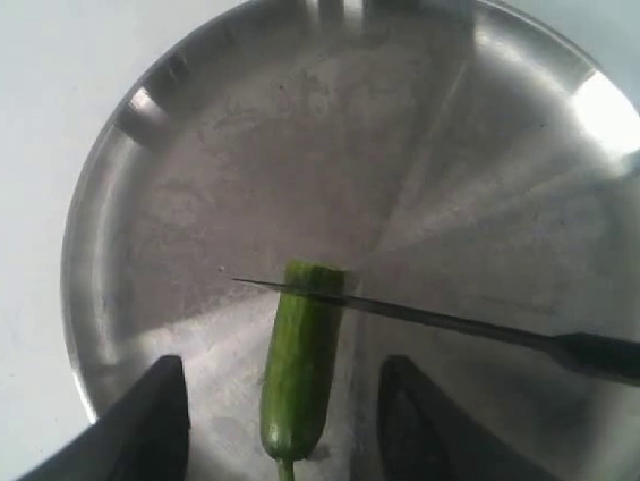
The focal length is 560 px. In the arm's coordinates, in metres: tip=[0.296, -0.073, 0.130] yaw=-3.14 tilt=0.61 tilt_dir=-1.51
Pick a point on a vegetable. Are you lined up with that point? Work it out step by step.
Vegetable: pixel (300, 362)
Spot straight below the gripper: (290, 394)
Gap right in the picture: about 0.003 m
Gap up in the picture: about 0.011 m
Picture right, in the arm's axes = (cos(yaw), sin(yaw)) = (cos(-3.14), sin(-3.14)) = (-1.000, -0.002)
Picture up, in the arm's axes = (-sin(yaw), cos(yaw)) = (0.002, -1.000)
Move = gap right * picture right + gap up * picture up = 0.003 * (-1.000, -0.002) + 0.011 * (0.002, -1.000) = (-0.003, -0.011) m
Target = tip + move = (0.296, -0.073) + (-0.003, -0.011) = (0.293, -0.084) m
Length of the move = sqrt((-0.003)^2 + (-0.011)^2) = 0.011 m
Lined up (within 0.02 m)? 0.011 < 0.02, so yes
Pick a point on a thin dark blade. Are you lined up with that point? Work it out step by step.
Thin dark blade: pixel (425, 318)
Spot straight below the gripper: (290, 394)
Gap right in the picture: about 0.056 m
Gap up in the picture: about 0.032 m
Picture right, in the arm's axes = (cos(yaw), sin(yaw)) = (cos(-3.14), sin(-3.14)) = (-1.000, -0.002)
Picture up, in the arm's axes = (-sin(yaw), cos(yaw)) = (0.002, -1.000)
Move = gap right * picture right + gap up * picture up = 0.056 * (-1.000, -0.002) + 0.032 * (0.002, -1.000) = (-0.056, -0.032) m
Target = tip + move = (0.296, -0.073) + (-0.056, -0.032) = (0.240, -0.105) m
Length of the move = sqrt((-0.056)^2 + (-0.032)^2) = 0.064 m
Lined up (within 0.02 m)? 0.064 >= 0.02, so no
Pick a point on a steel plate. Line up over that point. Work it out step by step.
Steel plate: pixel (254, 146)
Spot straight below the gripper: (290, 394)
Gap right in the picture: about -0.018 m
Gap up in the picture: about 0.111 m
Picture right, in the arm's axes = (cos(yaw), sin(yaw)) = (cos(-3.14), sin(-3.14)) = (-1.000, -0.002)
Picture up, in the arm's axes = (-sin(yaw), cos(yaw)) = (0.002, -1.000)
Move = gap right * picture right + gap up * picture up = -0.018 * (-1.000, -0.002) + 0.111 * (0.002, -1.000) = (0.018, -0.111) m
Target = tip + move = (0.296, -0.073) + (0.018, -0.111) = (0.314, -0.184) m
Length of the move = sqrt(0.018^2 + (-0.111)^2) = 0.112 m
Lined up to begin with (within 0.02 m)? 0.112 >= 0.02, so no
